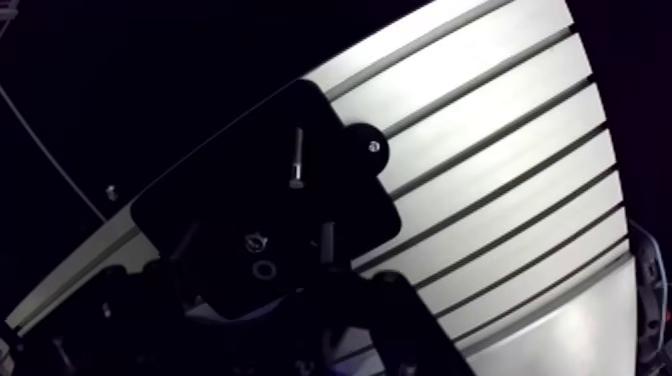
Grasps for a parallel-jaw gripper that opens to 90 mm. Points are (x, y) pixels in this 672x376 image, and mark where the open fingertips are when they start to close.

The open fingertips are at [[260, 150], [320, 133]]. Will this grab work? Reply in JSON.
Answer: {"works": false, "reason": "slips"}

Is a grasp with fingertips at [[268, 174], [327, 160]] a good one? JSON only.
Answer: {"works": true}

